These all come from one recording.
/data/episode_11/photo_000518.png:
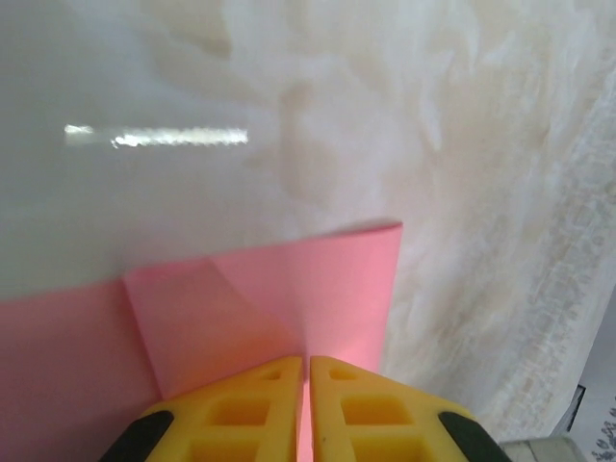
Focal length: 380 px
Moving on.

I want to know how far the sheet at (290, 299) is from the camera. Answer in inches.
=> about 3.3 inches
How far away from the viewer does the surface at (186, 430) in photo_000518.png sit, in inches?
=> about 2.3 inches
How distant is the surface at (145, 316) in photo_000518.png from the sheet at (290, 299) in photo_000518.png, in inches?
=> about 1.2 inches
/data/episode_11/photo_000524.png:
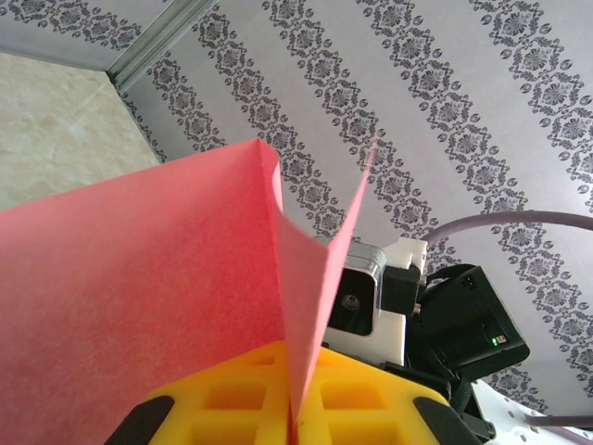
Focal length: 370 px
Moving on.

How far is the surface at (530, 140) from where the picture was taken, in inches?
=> about 22.1 inches
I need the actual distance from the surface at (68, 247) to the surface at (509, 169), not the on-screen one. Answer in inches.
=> about 24.6 inches
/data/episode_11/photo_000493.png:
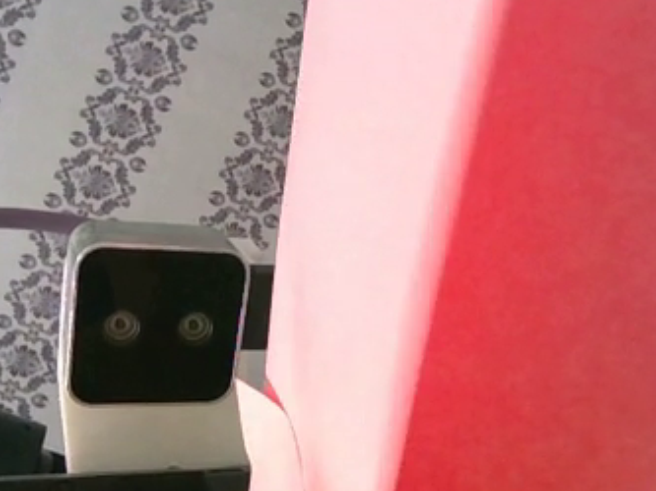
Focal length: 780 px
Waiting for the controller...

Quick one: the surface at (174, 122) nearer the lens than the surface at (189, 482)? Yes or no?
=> no
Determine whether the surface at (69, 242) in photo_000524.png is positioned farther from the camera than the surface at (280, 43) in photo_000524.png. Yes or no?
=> no
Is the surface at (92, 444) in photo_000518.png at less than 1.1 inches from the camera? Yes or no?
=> no
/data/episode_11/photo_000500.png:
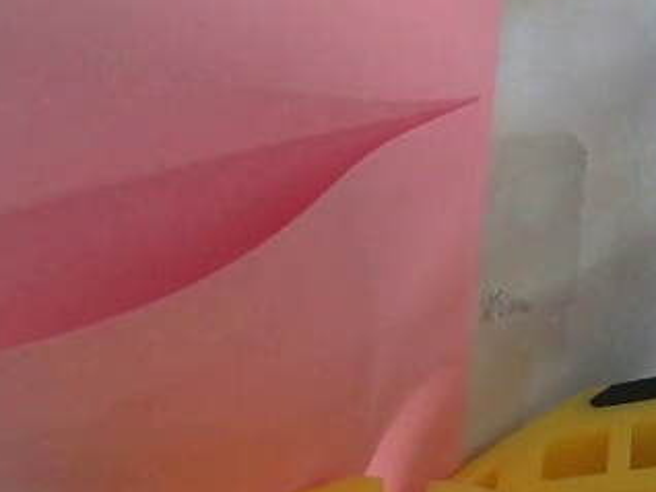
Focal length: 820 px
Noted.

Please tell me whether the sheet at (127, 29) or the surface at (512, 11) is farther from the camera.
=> the surface at (512, 11)
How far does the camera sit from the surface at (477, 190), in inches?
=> about 4.2 inches
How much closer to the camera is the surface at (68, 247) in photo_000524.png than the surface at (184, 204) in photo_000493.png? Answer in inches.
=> 21.8 inches
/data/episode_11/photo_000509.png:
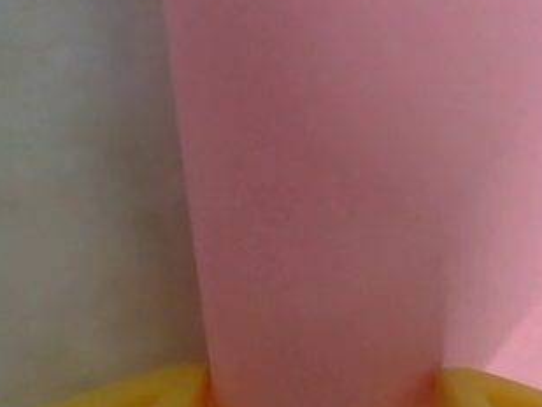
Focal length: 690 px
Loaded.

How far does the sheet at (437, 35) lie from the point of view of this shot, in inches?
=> about 3.5 inches
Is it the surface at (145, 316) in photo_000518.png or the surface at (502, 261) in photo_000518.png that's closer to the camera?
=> the surface at (145, 316) in photo_000518.png
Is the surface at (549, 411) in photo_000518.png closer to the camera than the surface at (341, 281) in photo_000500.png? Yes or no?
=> no
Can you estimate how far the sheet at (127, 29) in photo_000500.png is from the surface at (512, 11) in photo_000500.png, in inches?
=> about 1.9 inches
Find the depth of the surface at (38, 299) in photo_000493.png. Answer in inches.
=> about 26.7 inches
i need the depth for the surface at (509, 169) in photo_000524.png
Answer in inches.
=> about 22.8 inches
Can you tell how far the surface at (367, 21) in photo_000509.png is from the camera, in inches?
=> about 3.3 inches
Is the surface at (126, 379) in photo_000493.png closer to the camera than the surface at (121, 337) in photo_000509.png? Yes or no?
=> no
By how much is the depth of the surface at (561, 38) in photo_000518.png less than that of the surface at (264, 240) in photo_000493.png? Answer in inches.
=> 22.6 inches
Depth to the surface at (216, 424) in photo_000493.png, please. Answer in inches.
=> about 7.7 inches
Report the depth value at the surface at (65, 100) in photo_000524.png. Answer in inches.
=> about 22.1 inches
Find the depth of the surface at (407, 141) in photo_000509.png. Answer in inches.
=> about 3.6 inches
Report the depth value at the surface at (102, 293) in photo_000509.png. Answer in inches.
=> about 3.6 inches
